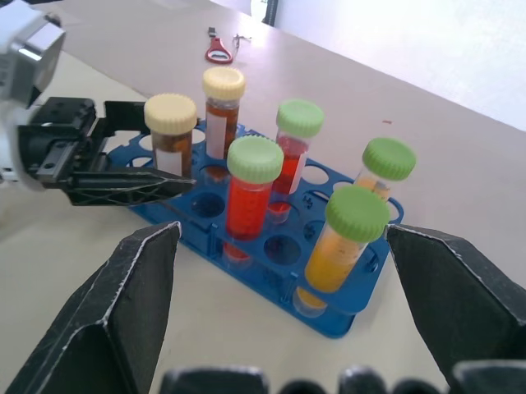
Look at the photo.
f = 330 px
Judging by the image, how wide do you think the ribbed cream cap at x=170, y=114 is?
about 1.3 inches
